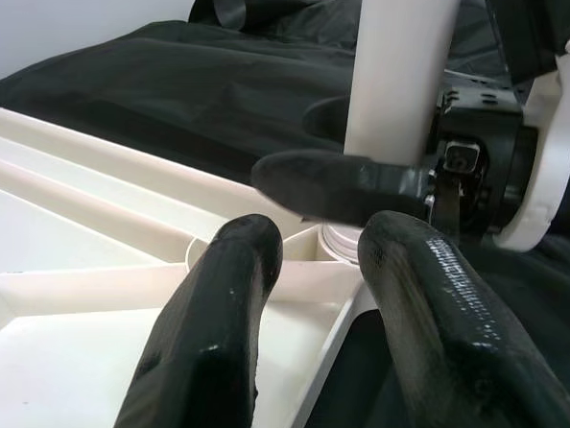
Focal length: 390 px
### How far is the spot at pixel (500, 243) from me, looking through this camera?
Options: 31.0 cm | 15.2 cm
15.2 cm

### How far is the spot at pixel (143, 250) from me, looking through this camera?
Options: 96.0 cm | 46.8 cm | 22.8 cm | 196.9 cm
22.8 cm

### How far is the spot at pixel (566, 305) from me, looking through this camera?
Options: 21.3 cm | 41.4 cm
21.3 cm

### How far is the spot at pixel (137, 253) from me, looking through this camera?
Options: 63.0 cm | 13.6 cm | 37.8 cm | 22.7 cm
22.7 cm

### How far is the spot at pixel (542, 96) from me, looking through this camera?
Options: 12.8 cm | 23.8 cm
12.8 cm

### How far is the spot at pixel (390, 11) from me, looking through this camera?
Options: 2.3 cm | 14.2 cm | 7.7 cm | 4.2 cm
14.2 cm

